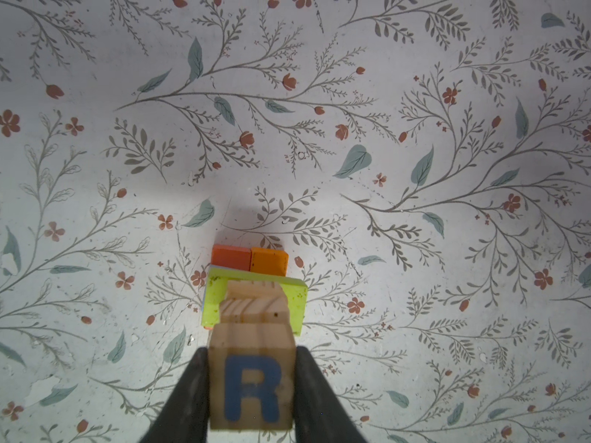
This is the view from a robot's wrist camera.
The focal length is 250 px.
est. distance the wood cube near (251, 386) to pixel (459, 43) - 28 centimetres
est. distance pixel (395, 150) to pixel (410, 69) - 6 centimetres
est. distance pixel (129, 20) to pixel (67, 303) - 21 centimetres
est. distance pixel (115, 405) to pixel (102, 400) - 1 centimetre
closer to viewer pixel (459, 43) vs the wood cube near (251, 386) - the wood cube near (251, 386)
